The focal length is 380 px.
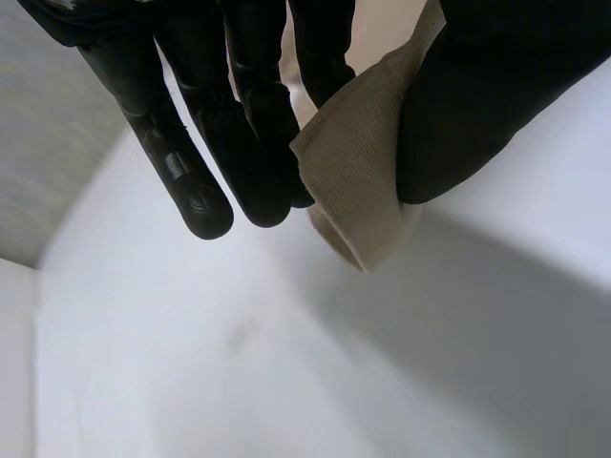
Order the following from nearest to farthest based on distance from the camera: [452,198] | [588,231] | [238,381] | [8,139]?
[588,231], [452,198], [238,381], [8,139]

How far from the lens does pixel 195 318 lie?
0.306m

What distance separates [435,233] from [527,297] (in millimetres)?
56

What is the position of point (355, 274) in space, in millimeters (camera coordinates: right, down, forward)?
(29, 25, 224)

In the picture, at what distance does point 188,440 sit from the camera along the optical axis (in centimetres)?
25.3

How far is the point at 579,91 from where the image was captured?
0.599 feet

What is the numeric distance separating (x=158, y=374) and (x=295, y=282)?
15.0 centimetres

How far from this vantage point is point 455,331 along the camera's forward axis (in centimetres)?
17.4

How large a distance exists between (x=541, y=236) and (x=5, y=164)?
2.493 ft

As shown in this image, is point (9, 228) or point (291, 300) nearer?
point (291, 300)

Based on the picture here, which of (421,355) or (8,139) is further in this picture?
(8,139)

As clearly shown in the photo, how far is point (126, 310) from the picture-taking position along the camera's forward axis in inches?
15.33

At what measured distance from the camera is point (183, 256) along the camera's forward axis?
35.9 cm

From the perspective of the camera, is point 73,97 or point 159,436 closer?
point 159,436

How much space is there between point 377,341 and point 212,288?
0.160 m

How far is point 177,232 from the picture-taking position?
1.273 feet

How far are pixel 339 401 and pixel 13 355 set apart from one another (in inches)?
20.45

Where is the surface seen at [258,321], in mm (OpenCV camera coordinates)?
(-33, 61, 259)

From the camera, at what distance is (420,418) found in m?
0.168

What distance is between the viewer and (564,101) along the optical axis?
0.606 ft

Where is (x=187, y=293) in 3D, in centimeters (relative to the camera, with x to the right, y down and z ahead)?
(-10.4, 5.4, 32.8)

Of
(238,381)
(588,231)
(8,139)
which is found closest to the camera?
(588,231)

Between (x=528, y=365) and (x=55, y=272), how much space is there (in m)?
0.683
